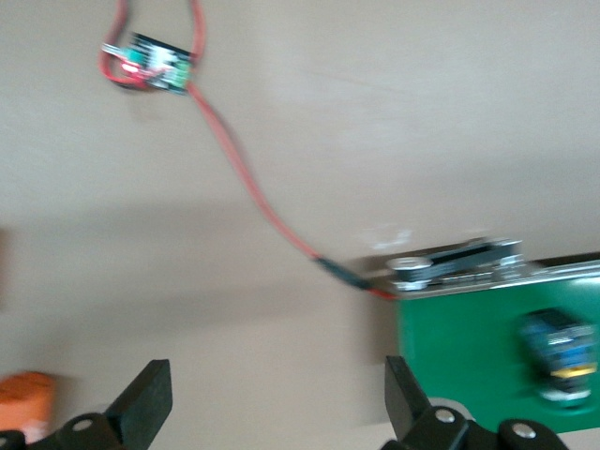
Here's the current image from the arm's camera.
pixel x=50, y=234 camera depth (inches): 12.7
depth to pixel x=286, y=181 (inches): 13.1
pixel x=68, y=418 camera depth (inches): 14.2
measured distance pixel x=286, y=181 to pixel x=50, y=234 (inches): 8.5
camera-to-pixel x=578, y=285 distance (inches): 11.9
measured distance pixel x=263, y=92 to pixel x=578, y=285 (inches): 12.3
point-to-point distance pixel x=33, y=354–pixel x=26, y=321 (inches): 1.4
